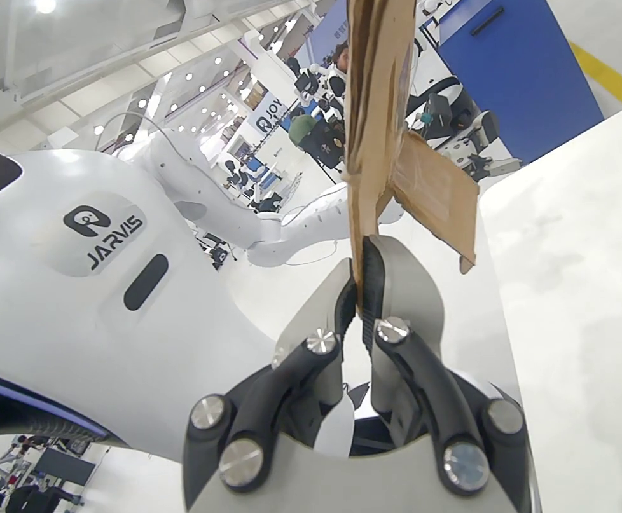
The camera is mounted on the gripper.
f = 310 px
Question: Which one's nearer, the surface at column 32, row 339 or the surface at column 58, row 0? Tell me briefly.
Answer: the surface at column 32, row 339

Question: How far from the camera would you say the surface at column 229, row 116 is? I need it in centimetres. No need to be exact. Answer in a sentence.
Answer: I'd estimate 558 centimetres.

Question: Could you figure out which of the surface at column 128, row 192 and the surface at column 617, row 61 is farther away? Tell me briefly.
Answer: The surface at column 617, row 61, I'd say.

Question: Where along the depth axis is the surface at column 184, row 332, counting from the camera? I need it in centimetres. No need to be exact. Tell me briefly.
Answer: 37 centimetres or so.

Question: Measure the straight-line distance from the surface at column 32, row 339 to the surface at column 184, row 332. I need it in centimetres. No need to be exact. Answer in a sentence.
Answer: The distance is about 14 centimetres.

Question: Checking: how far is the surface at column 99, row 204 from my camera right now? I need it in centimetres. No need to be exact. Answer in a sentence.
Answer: I'd estimate 31 centimetres.

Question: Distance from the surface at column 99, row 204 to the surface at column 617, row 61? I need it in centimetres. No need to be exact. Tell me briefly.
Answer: Around 243 centimetres.

